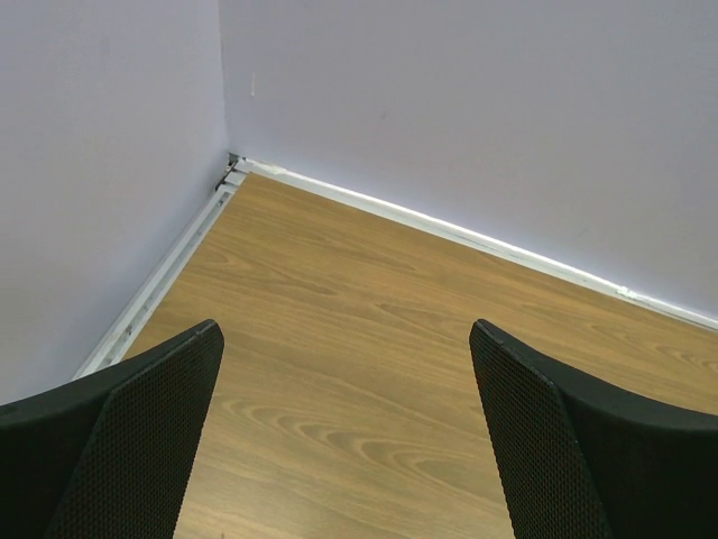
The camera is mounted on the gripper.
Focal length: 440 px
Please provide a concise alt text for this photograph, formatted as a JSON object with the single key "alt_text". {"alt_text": "An empty wood-grain surface bordered by white strips and plain pale walls that meet in a corner, viewed between two gripper fingers."}
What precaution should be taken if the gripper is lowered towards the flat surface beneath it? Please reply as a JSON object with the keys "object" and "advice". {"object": "flat wood-grain surface", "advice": "Descend slowly and stop at light contact, so that the fingertips neither scratch the surface nor press hard against it."}
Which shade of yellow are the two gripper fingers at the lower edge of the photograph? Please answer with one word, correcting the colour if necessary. Black
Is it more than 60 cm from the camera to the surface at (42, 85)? no
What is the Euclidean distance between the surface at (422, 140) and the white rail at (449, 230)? 14.0 cm
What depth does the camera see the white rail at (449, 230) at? 63.4 cm
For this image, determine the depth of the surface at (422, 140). 55.8 cm
